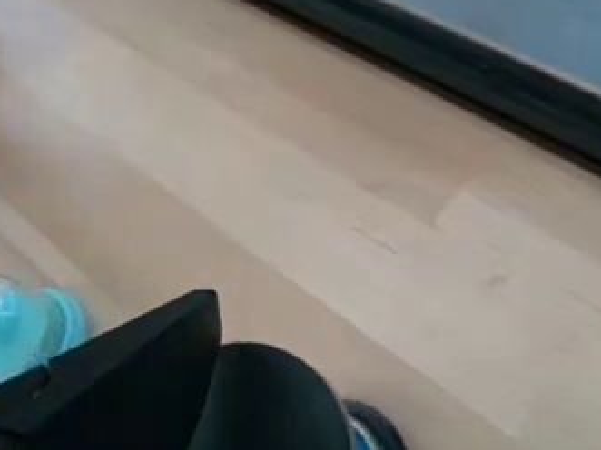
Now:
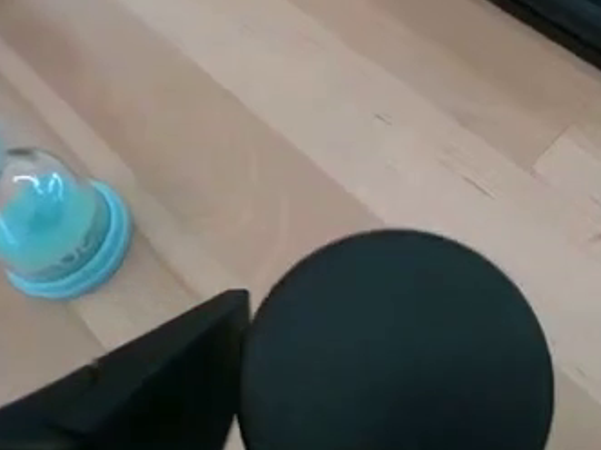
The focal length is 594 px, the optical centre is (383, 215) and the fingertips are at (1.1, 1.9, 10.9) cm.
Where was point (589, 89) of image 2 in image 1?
[483, 143]
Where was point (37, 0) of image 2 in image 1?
out of view
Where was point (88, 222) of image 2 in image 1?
[42, 330]
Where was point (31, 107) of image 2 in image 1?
out of view
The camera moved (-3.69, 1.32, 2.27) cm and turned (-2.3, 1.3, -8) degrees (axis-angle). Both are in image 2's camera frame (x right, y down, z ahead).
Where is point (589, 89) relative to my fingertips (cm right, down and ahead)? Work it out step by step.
Match in image 1: (483, 143)
Lens distortion: small
Without the rotation = (483, 143) rotated by (2.3, -1.3, 8) degrees = (480, 133)
Shift in x = 480 - 589 = -109 px
Pixels from centre = 480 - 383 = 97 px
Depth = (focal length * move right - pixels from centre * move ahead) / shift = (594 * (-3.69) - 97 * 2.27) / (-109) = (-2191.86 - 220.19) / (-109) = -2412.05 / (-109) = 22.1 cm
Right of the camera = (x - centre x) * depth / focal length = (589 - 383) * 22.1 / 594 = 7.7 cm
Down from the camera = (y - centre y) * depth / focal length = (89 - 215) * 22.1 / 594 = -4.7 cm
From the fingertips = (right, down, depth) - fingertips = (7.7, -4.7, 22.1) - (1.1, 1.9, 10.9) = (6.6, -6.6, 11.2) cm
Between the fingers? no
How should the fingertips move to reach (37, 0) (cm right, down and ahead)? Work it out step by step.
Match in image 1: out of view, so can't triangulate
Depth by eye ≈ 26.1 cm
Right of the camera ≈ -15.4 cm
Down from the camera ≈ -9.6 cm
From the fingertips = (right, down, depth) - fingertips = (-15.4, -9.6, 26.1) - (1.1, 1.9, 10.9) = (-16.5, -11.5, 15.2) cm
Between the fingers? no
